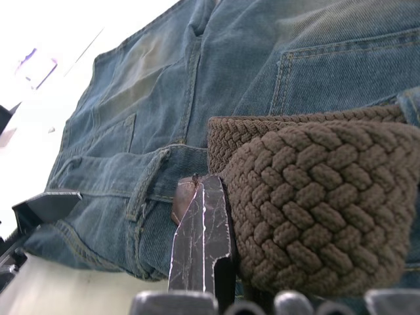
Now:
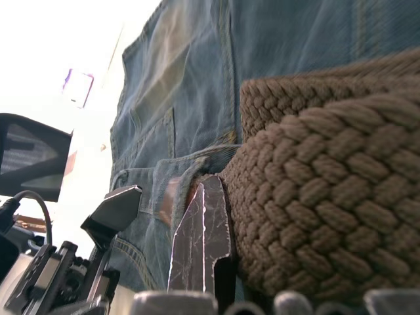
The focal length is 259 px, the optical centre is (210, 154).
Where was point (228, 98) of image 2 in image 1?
[184, 115]
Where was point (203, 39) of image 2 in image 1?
[175, 67]
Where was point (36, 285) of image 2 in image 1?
out of view
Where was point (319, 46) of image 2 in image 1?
[252, 95]
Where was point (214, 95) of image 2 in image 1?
[174, 111]
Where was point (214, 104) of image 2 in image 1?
[173, 118]
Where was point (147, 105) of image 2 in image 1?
[111, 107]
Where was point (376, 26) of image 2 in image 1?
[285, 92]
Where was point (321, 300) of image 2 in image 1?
on the gripper
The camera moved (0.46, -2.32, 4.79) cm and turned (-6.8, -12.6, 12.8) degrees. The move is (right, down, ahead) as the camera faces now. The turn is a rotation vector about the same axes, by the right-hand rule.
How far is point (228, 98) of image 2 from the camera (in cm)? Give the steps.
In image 1: (184, 115)
Lens distortion: small
Corrected for the turn = (184, 115) rotated by (6.8, 12.6, -12.8) degrees = (229, 84)
Parallax in y = 84 − 98 = -14 px
Pixels from centre = 84 − 154 = -70 px
Depth = (focal length × move down − pixels from centre × move ahead) ÷ parallax = (259 × (-2.32) − (-70) × 4.79) ÷ (-14) = (-600.88 − (-335.3)) ÷ (-14) = -265.58 ÷ (-14) = 19.0 cm
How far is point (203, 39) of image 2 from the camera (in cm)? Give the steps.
In image 1: (175, 67)
Lens distortion: small
Corrected for the turn = (175, 67) rotated by (6.8, 12.6, -12.8) degrees = (209, 37)
Parallax in x = 209 − 203 = 6 px, too small to triangulate
Estimated depth ≈ 23.6 cm
